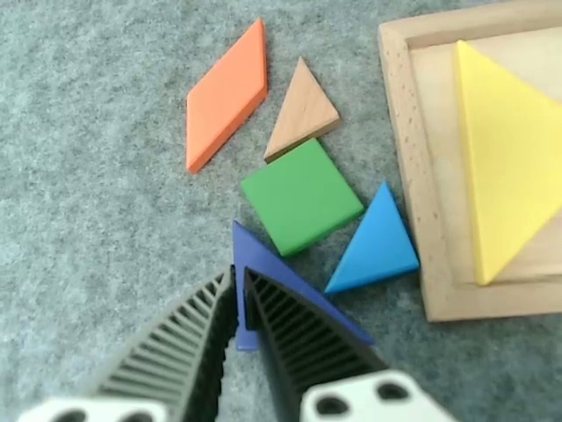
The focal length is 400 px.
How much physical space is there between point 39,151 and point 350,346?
165 millimetres

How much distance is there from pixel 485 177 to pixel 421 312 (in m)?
0.052

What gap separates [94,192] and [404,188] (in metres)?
0.128

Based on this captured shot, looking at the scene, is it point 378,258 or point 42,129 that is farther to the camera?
point 42,129

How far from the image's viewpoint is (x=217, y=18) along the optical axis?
187 mm

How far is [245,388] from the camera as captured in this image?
145mm

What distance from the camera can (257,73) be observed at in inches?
6.66

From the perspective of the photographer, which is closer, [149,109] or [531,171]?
[531,171]

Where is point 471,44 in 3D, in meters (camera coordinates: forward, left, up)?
(0.153, -0.076, 0.062)

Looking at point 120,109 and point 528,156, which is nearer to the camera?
point 528,156

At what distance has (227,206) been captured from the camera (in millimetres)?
164

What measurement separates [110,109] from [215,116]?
2.07 inches

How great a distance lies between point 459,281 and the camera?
140mm

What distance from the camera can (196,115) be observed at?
17.3 centimetres

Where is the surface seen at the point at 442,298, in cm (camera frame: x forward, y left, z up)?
(13.6, -5.8, -3.1)

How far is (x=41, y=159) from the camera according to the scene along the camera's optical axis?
0.181 m

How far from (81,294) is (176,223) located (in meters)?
0.047

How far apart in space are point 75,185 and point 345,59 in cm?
12.9

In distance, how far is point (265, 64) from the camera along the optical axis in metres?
0.174

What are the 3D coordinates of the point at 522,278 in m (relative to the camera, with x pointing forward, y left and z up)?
(0.134, -0.084, -0.024)

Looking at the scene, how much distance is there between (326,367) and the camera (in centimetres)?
8.3
